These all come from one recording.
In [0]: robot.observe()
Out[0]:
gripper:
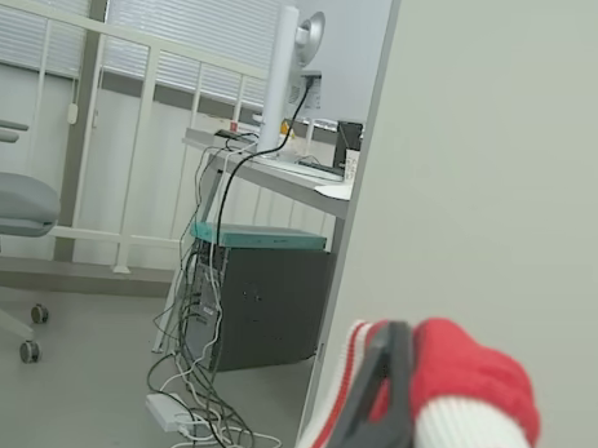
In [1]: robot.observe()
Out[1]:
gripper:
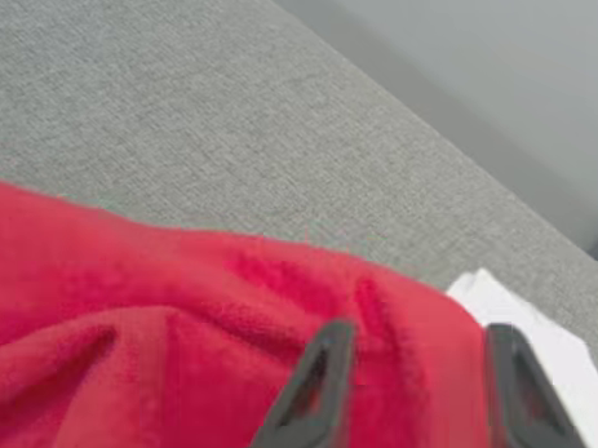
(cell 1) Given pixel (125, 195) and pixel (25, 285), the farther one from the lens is pixel (125, 195).
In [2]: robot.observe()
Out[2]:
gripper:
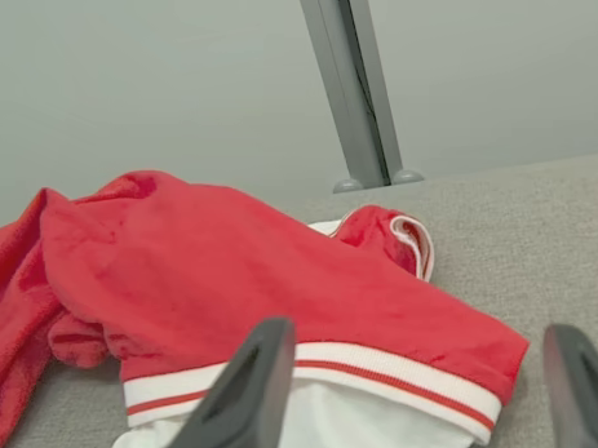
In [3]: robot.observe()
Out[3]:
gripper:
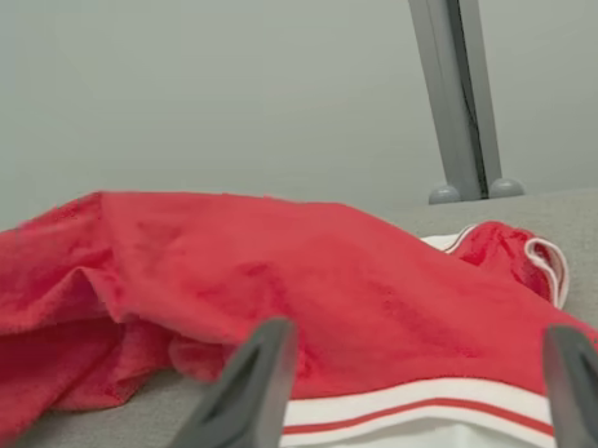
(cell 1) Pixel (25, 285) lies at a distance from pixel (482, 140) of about 51 cm.
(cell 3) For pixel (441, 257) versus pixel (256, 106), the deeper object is pixel (256, 106).
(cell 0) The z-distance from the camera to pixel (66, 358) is 251 cm.
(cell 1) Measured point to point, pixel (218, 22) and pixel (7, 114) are 10 cm apart.
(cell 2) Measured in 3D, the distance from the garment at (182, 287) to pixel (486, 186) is 22 cm.
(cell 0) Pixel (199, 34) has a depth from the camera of 329 cm.
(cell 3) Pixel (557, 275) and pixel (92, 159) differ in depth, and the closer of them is pixel (557, 275).
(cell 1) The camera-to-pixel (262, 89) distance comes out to 27 cm.
